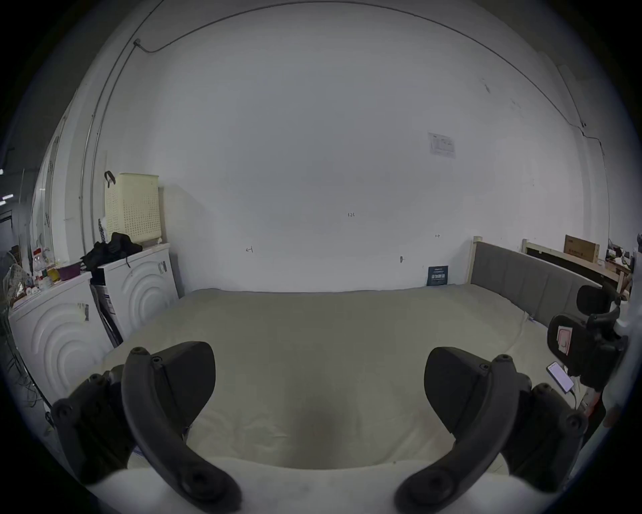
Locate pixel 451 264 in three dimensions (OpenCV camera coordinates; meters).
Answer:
(0.961, 0.047, 1.193)

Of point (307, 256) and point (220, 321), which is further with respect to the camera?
point (307, 256)

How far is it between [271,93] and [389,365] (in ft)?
5.19

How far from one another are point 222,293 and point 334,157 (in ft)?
3.65

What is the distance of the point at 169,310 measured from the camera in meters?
0.83

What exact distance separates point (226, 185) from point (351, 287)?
1.05 m

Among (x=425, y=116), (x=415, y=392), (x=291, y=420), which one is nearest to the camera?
(x=291, y=420)

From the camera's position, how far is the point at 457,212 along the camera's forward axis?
110.8 centimetres

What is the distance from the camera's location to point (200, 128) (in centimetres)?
95.4

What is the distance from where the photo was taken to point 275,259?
118.3 cm

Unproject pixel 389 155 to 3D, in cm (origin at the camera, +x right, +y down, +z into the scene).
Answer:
(42.7, -64.4, 103.1)

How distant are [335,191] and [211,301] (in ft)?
3.27

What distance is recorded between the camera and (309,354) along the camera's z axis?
1.998 ft

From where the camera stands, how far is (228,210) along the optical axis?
1110 millimetres

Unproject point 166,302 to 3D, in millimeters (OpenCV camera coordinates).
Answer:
(-1043, 299, 972)

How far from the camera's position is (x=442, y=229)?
1.14 m

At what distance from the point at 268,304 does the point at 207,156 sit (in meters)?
1.06

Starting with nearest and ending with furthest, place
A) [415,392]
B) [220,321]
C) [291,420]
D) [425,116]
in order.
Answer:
[291,420] → [415,392] → [220,321] → [425,116]

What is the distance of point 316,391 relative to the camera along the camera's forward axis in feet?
1.48

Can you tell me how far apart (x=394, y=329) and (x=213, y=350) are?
734 mm

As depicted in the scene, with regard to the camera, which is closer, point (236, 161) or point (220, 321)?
point (220, 321)

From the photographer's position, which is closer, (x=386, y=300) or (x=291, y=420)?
(x=291, y=420)

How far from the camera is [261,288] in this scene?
48.24 inches
